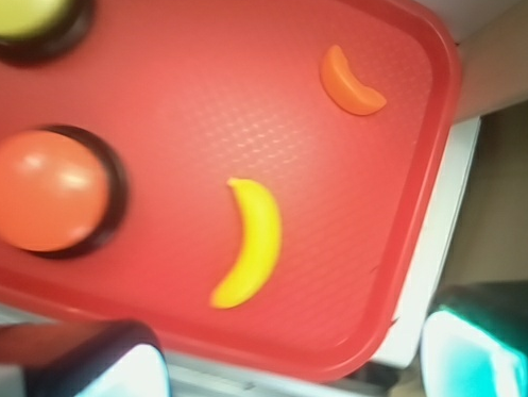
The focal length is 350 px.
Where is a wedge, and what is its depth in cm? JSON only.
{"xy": [350, 83], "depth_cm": 26.6}
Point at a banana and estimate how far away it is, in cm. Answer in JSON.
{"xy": [250, 243], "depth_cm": 24.5}
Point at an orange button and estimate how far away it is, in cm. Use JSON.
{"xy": [41, 191], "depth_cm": 20.1}
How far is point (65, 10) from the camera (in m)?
0.212
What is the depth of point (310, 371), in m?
0.265
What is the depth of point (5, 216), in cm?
19.8
